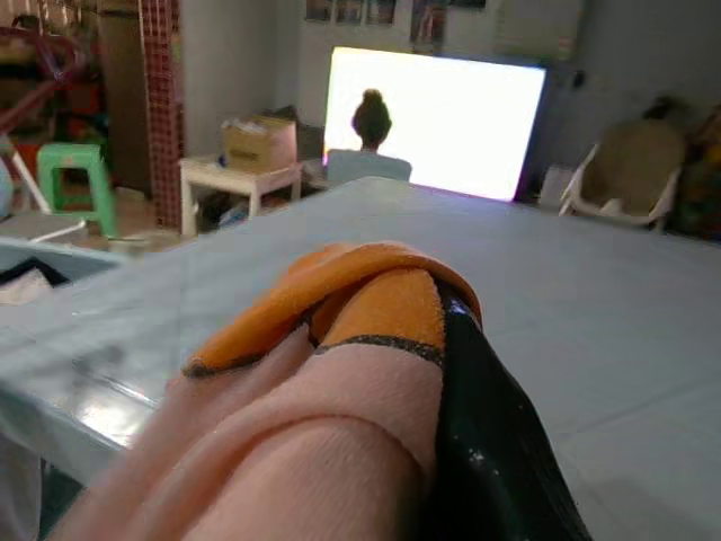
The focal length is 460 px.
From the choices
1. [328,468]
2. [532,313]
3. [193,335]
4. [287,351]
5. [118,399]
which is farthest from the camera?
[532,313]

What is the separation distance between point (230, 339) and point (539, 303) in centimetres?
39.7

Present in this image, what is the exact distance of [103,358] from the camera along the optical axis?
27.3cm

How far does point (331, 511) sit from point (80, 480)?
22.6 cm

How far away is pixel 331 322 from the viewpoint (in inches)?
3.14

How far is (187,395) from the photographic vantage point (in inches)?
3.89

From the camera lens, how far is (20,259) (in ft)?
2.029

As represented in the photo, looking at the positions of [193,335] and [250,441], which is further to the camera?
[193,335]

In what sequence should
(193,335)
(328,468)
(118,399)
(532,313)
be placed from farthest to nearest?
(532,313) → (193,335) → (118,399) → (328,468)

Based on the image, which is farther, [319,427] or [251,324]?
[251,324]

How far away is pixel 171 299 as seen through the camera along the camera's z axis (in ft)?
1.152

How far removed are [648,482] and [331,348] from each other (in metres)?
0.262

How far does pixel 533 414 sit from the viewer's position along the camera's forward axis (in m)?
0.066

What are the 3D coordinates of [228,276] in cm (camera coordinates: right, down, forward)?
(-12.0, 0.9, 40.2)

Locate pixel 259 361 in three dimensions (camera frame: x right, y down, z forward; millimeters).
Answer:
(-21, 19, 90)

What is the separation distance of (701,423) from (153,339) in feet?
1.209

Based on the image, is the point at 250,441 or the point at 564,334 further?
the point at 564,334

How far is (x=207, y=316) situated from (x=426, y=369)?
0.302 meters

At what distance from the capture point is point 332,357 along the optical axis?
0.208 ft

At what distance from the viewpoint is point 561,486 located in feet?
0.209

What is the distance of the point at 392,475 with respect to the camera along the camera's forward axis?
0.201ft

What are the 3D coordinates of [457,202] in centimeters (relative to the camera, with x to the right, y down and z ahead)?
(17.3, -11.5, 81.5)

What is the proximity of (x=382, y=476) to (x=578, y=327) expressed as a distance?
394mm
